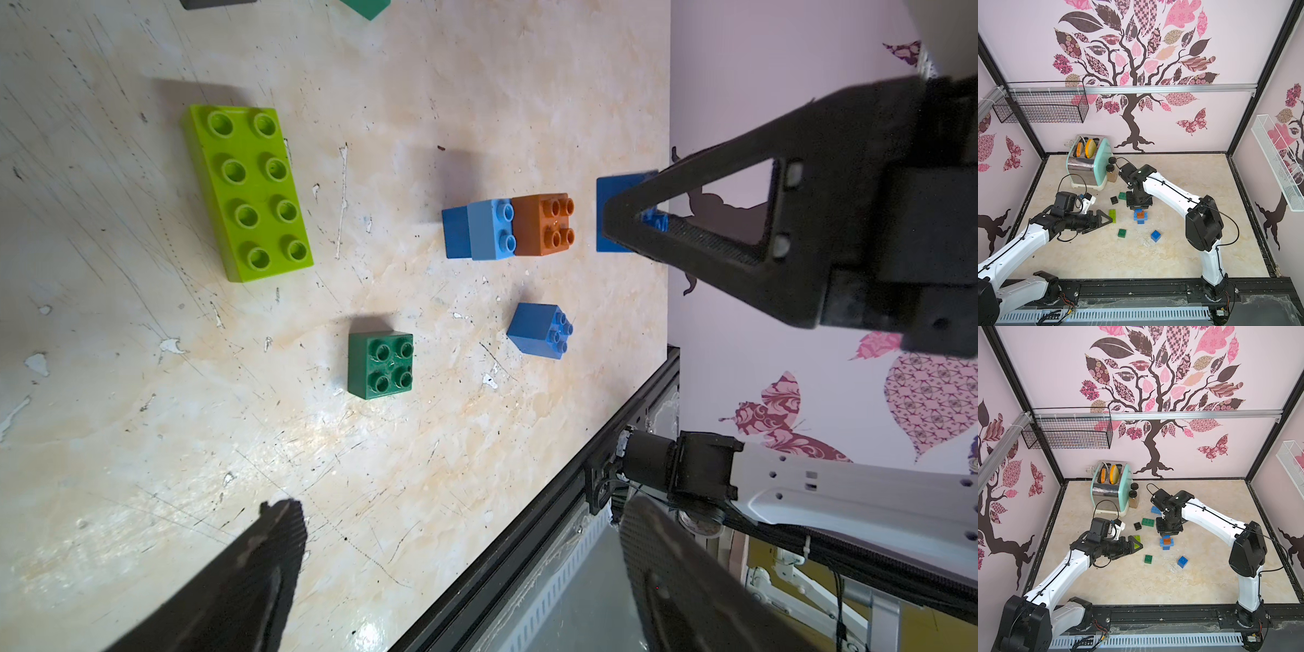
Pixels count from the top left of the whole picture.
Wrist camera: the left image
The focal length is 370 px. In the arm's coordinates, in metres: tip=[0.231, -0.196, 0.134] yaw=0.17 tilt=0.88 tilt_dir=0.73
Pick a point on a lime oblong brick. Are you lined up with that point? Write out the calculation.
Lime oblong brick: at (248, 192)
Going straight down, the gripper lands at: (280, 415)
Error right in the image ≈ -0.018 m
Error up in the image ≈ 0.094 m
Image right, in the arm's axes = (cos(yaw), sin(yaw)) = (cos(0.17), sin(0.17)) = (0.986, 0.169)
Image up, in the arm's axes = (-sin(yaw), cos(yaw)) = (-0.169, 0.986)
Move = error right · image right + error up · image up = -0.018 · (0.986, 0.169) + 0.094 · (-0.169, 0.986) = (-0.034, 0.090) m
New position = tip + move = (0.231, -0.196) + (-0.034, 0.090) = (0.197, -0.106) m
Distance to move = √((-0.034)² + 0.090²) = 0.096 m
Lined up (within 0.02 m)? 0.096 ≥ 0.02, so no
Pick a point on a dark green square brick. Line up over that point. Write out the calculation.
Dark green square brick: at (381, 366)
Going straight down, the gripper lands at: (280, 415)
Error right in the image ≈ 0.046 m
Error up in the image ≈ 0.020 m
Image right, in the arm's axes = (cos(yaw), sin(yaw)) = (cos(0.17), sin(0.17)) = (0.986, 0.169)
Image up, in the arm's axes = (-sin(yaw), cos(yaw)) = (-0.169, 0.986)
Move = error right · image right + error up · image up = 0.046 · (0.986, 0.169) + 0.020 · (-0.169, 0.986) = (0.042, 0.027) m
New position = tip + move = (0.231, -0.196) + (0.042, 0.027) = (0.273, -0.169) m
Distance to move = √(0.042² + 0.027²) = 0.050 m
Lined up to begin with (within 0.02 m)? 0.050 ≥ 0.02, so no
